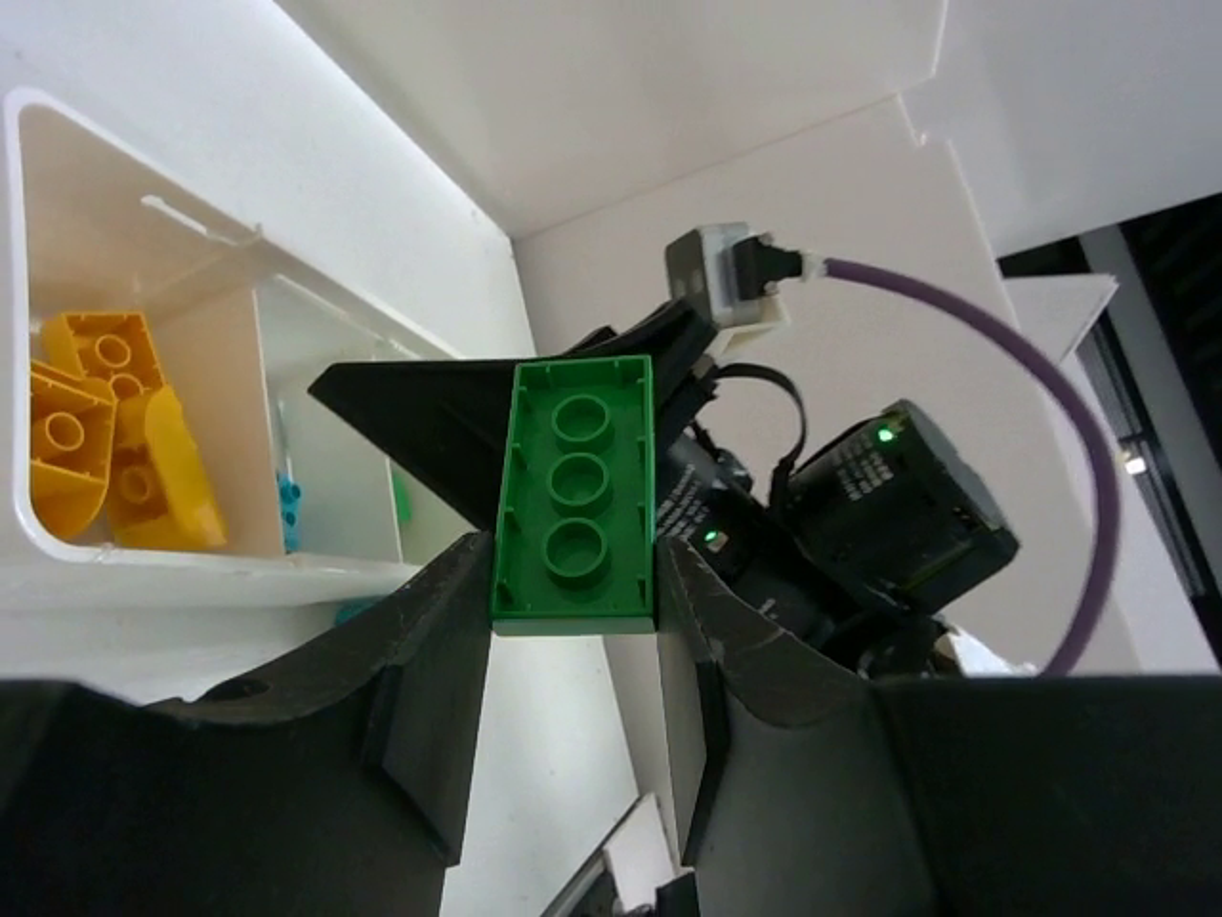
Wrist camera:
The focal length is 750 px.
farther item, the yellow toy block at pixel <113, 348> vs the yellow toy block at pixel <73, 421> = The yellow toy block at pixel <113, 348>
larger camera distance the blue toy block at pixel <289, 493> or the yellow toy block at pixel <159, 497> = The blue toy block
